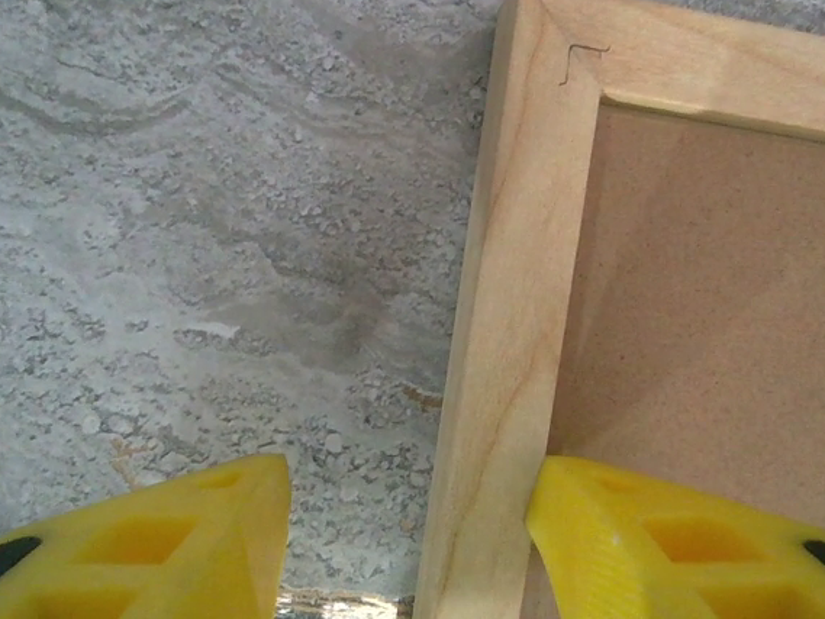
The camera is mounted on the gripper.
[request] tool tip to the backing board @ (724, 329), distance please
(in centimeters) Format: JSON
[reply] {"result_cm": 6}
